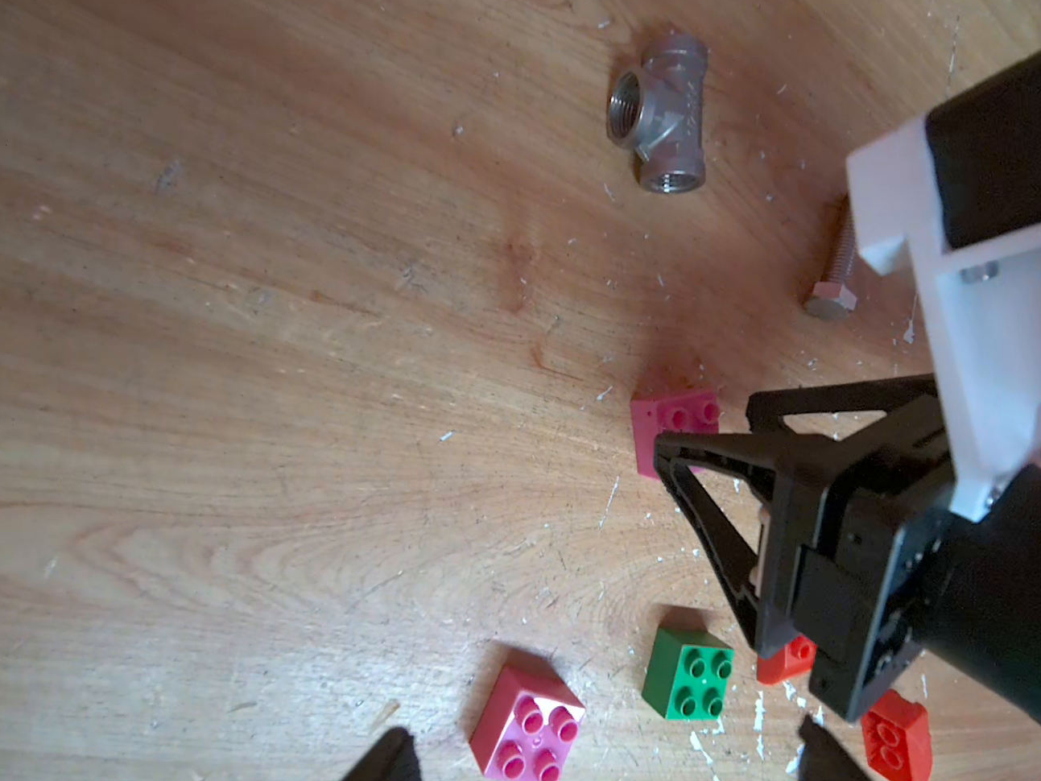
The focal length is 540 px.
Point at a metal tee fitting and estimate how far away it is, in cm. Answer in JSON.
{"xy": [658, 93], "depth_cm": 19.7}
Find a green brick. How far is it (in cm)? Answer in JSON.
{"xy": [684, 677], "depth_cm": 23.6}
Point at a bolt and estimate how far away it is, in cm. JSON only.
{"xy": [829, 302], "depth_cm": 26.2}
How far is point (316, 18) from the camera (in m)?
0.16
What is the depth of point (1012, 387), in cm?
12.6
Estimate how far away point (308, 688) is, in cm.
18.2
